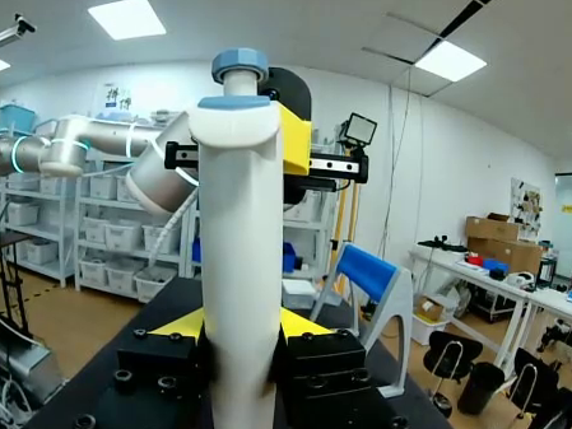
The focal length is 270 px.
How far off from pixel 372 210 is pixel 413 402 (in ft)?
8.415

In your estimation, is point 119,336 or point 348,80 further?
point 348,80

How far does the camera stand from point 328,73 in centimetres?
271.7

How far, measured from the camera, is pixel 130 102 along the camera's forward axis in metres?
2.475

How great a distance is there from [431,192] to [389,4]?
85.71 inches

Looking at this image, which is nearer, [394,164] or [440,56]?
[440,56]

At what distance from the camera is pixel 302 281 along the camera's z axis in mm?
977

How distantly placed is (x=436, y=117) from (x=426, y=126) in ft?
0.812

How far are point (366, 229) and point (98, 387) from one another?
2792 mm

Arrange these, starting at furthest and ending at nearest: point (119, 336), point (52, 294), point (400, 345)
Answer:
point (52, 294) > point (119, 336) > point (400, 345)

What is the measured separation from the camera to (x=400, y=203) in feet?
9.443

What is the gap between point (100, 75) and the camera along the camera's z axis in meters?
2.394

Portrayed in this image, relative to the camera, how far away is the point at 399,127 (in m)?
2.844

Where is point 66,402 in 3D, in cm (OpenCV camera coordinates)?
(-33.5, 31.5, 24.0)

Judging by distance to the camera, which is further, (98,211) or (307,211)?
(98,211)

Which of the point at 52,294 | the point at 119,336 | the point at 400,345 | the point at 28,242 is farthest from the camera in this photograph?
the point at 28,242

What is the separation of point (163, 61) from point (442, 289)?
4350 millimetres

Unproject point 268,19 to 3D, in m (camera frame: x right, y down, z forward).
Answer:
(-0.083, -1.642, 1.838)

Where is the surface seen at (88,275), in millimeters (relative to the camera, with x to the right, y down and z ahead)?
(-1856, 602, 2010)

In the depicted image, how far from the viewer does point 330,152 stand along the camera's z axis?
2208 millimetres

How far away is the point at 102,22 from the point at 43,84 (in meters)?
1.904

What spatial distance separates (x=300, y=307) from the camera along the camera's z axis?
891 mm

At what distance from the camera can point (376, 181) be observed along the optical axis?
282.9 centimetres
